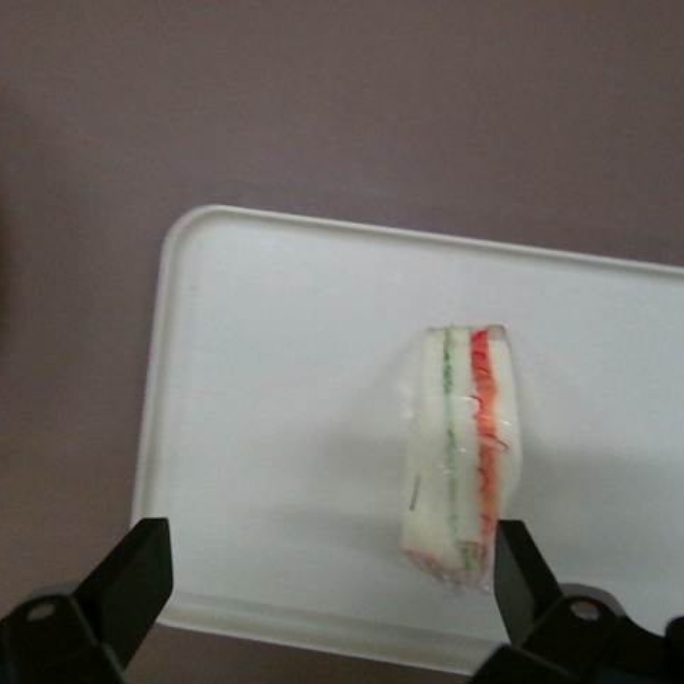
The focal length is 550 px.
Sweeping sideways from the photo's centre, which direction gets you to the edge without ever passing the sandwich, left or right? left
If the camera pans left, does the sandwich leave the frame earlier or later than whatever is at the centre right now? earlier
